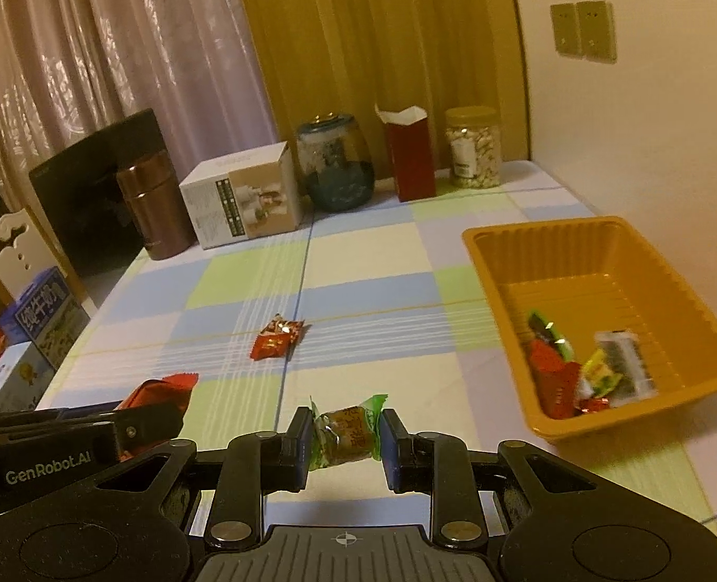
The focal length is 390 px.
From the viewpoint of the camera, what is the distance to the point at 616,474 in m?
0.229

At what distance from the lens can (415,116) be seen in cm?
62.5

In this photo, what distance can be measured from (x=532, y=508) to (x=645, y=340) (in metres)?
0.378

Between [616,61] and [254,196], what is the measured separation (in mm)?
600

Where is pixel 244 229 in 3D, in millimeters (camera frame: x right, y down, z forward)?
(-200, -110, 670)

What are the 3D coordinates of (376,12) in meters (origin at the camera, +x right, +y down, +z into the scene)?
(0.037, -0.521, 0.600)

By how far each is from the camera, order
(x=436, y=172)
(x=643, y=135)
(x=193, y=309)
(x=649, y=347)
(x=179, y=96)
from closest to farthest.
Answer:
(x=649, y=347), (x=643, y=135), (x=193, y=309), (x=436, y=172), (x=179, y=96)

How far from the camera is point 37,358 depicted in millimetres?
729

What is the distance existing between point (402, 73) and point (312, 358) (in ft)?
1.874

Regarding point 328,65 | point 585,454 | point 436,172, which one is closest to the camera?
point 585,454

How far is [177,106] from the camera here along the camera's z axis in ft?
4.616

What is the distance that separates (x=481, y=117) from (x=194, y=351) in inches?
22.91

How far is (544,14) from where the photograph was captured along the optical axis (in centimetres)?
50.4

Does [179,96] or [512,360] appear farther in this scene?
[179,96]

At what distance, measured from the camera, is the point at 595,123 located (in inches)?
18.98

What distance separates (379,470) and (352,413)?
0.580 ft

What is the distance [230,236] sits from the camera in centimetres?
67.4

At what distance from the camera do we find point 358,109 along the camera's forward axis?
0.710m

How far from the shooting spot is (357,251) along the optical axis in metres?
0.574

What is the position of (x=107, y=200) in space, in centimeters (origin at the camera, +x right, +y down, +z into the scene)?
(-64.1, -25.0, 85.1)

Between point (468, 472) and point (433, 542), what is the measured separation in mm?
23

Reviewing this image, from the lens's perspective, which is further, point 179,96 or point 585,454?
point 179,96

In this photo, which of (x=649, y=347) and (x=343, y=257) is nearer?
(x=649, y=347)
